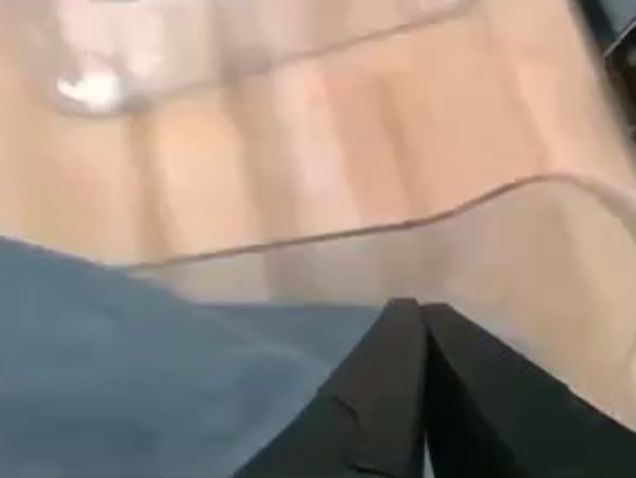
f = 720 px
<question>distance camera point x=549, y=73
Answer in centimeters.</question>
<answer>35.2 centimeters</answer>
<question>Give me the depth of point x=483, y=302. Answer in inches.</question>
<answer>12.3 inches</answer>
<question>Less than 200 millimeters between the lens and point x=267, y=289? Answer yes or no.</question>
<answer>no</answer>
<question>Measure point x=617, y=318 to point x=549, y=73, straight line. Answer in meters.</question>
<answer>0.126 meters</answer>
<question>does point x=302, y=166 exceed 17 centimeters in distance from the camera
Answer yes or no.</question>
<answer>yes</answer>
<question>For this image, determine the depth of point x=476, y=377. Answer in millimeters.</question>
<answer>78 millimeters</answer>
